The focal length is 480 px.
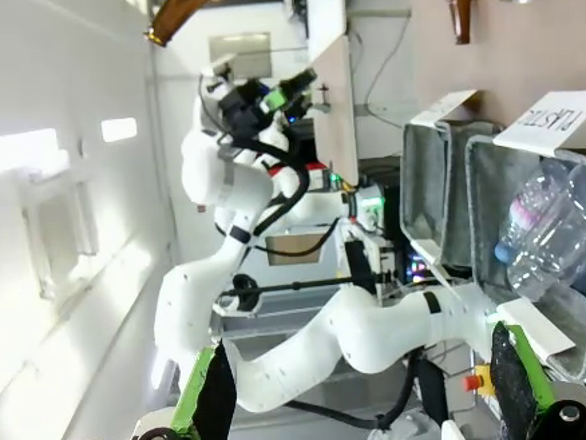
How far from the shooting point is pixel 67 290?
278.6 cm

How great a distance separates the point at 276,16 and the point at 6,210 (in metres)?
4.130

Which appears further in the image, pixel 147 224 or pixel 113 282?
pixel 147 224

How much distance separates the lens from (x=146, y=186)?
464.7 centimetres

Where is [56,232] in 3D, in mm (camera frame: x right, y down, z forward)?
(-1445, 66, 2740)

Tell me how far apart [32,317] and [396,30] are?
96.23 inches

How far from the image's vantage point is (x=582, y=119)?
398mm

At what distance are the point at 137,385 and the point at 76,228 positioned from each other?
1.426 meters

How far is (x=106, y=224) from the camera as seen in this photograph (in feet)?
11.708

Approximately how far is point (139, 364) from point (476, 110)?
3707mm

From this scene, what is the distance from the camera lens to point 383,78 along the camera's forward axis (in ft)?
7.735

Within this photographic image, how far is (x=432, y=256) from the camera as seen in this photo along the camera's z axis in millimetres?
778

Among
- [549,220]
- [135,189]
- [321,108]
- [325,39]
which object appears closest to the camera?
[549,220]

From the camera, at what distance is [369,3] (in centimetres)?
236.5

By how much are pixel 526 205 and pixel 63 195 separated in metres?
2.925

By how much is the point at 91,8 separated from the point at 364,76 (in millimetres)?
2519

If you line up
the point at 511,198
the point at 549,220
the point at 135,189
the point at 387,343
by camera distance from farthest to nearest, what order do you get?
the point at 135,189 > the point at 387,343 > the point at 511,198 > the point at 549,220

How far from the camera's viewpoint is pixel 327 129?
2422 mm

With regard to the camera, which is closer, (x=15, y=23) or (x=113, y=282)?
(x=15, y=23)

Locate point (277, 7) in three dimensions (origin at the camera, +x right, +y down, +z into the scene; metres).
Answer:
(-0.220, -2.503, 5.378)

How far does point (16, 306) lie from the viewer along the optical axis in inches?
85.71

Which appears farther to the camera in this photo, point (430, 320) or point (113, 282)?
point (113, 282)

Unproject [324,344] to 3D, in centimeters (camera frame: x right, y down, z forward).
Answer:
(5.8, 23.8, 90.9)
